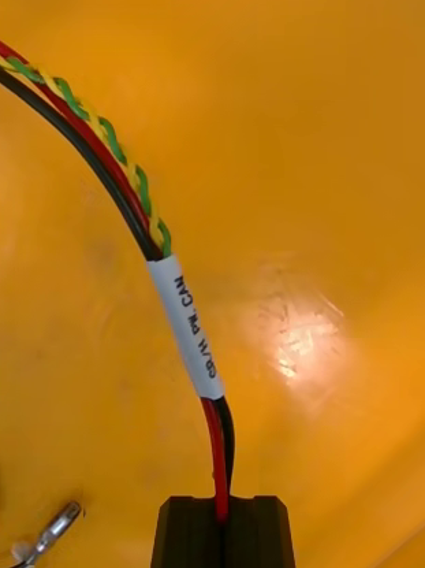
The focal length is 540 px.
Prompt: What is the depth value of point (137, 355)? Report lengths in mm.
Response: 139 mm.

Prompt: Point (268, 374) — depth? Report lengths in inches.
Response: 5.9 in.

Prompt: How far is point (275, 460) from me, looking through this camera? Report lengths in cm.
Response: 16.9 cm.

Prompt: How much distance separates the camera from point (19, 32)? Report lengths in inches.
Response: 3.8 in.

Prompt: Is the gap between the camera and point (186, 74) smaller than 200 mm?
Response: Yes.

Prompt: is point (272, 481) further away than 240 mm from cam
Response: No.

